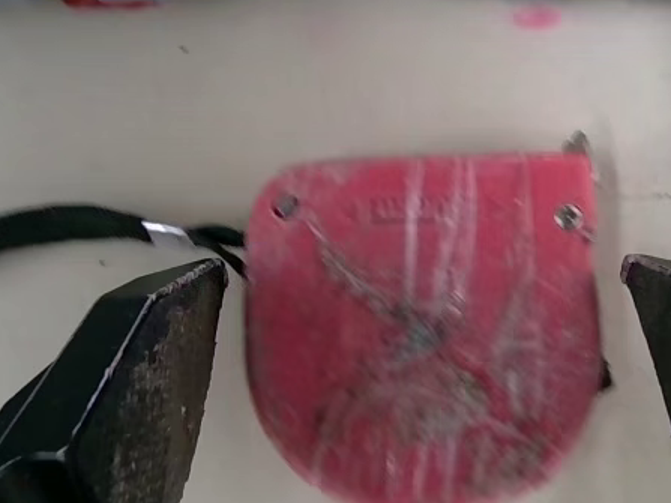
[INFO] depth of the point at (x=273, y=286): 9.3 cm.
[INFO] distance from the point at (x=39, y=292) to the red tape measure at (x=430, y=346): 6.9 cm.
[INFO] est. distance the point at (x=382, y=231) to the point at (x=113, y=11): 7.0 cm.
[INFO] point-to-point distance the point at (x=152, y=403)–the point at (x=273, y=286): 2.7 cm.
